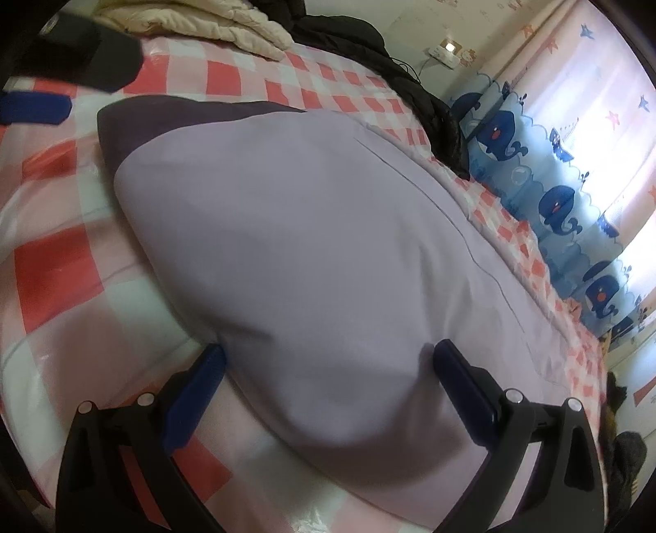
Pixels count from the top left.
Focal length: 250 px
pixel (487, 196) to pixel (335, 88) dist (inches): 25.8
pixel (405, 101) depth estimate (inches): 25.5
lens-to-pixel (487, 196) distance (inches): 30.1
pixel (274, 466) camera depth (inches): 3.6
